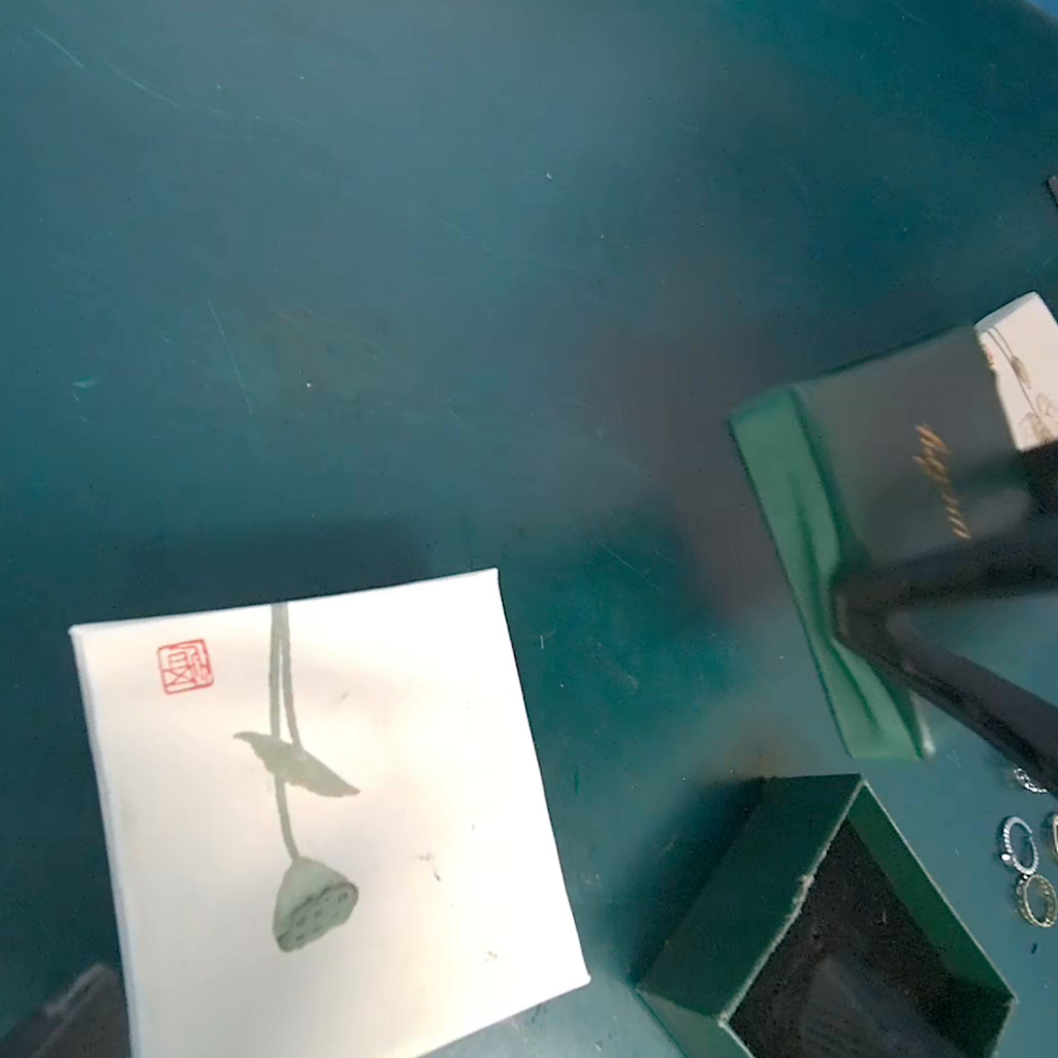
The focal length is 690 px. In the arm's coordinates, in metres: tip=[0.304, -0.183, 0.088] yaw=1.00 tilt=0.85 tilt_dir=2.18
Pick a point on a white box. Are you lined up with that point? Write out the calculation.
White box: at (308, 967)
Where the gripper would land if lowered vertically: (380, 913)
Offset right in the picture ~ -0.013 m
Offset up in the picture ~ -0.007 m
Picture right, in the arm's axes = (cos(yaw), sin(yaw)) = (cos(1.00), sin(1.00)) = (0.540, 0.841)
Picture up, in the arm's axes = (-sin(yaw), cos(yaw)) = (-0.841, 0.540)
Move = offset right * picture right + offset up * picture up = -0.013 * (0.540, 0.841) + (-0.007) * (-0.841, 0.540) = (-0.001, -0.015) m
Target = tip + move = (0.304, -0.183) + (-0.001, -0.015) = (0.303, -0.198) m
Length of the move = sqrt((-0.001)**2 + (-0.015)**2) = 0.015 m
Lined up (within 0.02 m)? 0.015 < 0.02, so yes
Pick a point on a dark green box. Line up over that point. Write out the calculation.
Dark green box: at (741, 916)
Where the gripper would land if lowered vertically: (380, 913)
Offset right in the picture ~ 0.102 m
Offset up in the picture ~ -0.008 m
Picture right, in the arm's axes = (cos(yaw), sin(yaw)) = (cos(1.00), sin(1.00)) = (0.540, 0.841)
Picture up, in the arm's axes = (-sin(yaw), cos(yaw)) = (-0.841, 0.540)
Move = offset right * picture right + offset up * picture up = 0.102 * (0.540, 0.841) + (-0.008) * (-0.841, 0.540) = (0.062, 0.081) m
Target = tip + move = (0.304, -0.183) + (0.062, 0.081) = (0.366, -0.102) m
Length of the move = sqrt(0.062**2 + 0.081**2) = 0.102 m
Lined up to begin with (within 0.02 m)? 0.102 >= 0.02, so no
